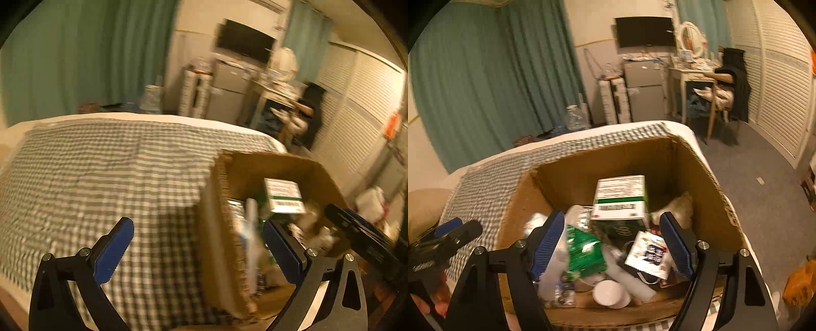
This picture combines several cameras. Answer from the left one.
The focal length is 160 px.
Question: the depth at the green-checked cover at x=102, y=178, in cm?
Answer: It's roughly 32.3 cm from the lens.

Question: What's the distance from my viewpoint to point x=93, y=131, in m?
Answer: I'd estimate 0.421 m.

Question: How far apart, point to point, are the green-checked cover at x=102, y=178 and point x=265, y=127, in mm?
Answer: Around 1680 mm.

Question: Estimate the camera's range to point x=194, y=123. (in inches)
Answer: Around 21.6 in.

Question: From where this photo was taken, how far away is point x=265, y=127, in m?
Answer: About 1.587 m.

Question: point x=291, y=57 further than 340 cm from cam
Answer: No

